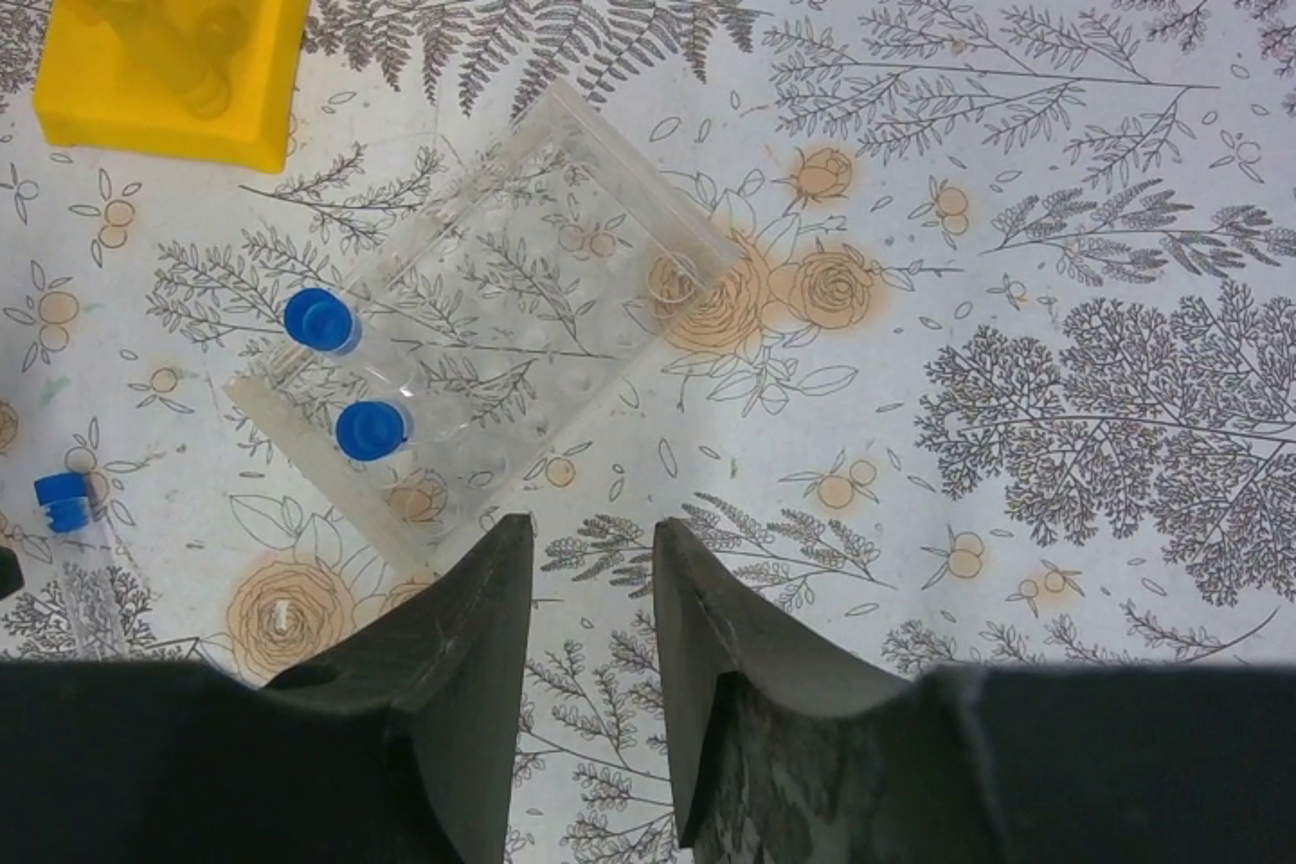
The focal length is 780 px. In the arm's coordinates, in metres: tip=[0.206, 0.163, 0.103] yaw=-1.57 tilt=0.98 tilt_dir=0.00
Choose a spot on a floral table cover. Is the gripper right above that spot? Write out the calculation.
Floral table cover: pixel (989, 418)
Where the gripper would land: (594, 531)
Offset right in the image ~ 0.130 m
Offset up in the image ~ 0.037 m
Image right, in the arm's axes = (cos(yaw), sin(yaw)) = (cos(-1.57), sin(-1.57)) = (0.001, -1.000)
Image up, in the arm's axes = (-sin(yaw), cos(yaw)) = (1.000, 0.001)
Move = offset right * image right + offset up * image up = 0.130 * (0.001, -1.000) + 0.037 * (1.000, 0.001) = (0.037, -0.130) m
Goal = tip + move = (0.206, 0.163) + (0.037, -0.130) = (0.243, 0.033) m
Length of the move = sqrt(0.037**2 + (-0.130)**2) = 0.135 m
Lined up (within 0.02 m)? 0.135 >= 0.02, so no
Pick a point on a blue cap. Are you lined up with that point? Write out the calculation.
Blue cap: pixel (373, 423)
Where the gripper would land: (594, 531)
Offset right in the image ~ -0.046 m
Offset up in the image ~ 0.023 m
Image right, in the arm's axes = (cos(yaw), sin(yaw)) = (cos(-1.57), sin(-1.57)) = (0.001, -1.000)
Image up, in the arm's axes = (-sin(yaw), cos(yaw)) = (1.000, 0.001)
Move = offset right * image right + offset up * image up = -0.046 * (0.001, -1.000) + 0.023 * (1.000, 0.001) = (0.023, 0.046) m
Goal = tip + move = (0.206, 0.163) + (0.023, 0.046) = (0.229, 0.209) m
Length of the move = sqrt(0.023**2 + 0.046**2) = 0.051 m
Lined up (within 0.02 m)? 0.051 >= 0.02, so no
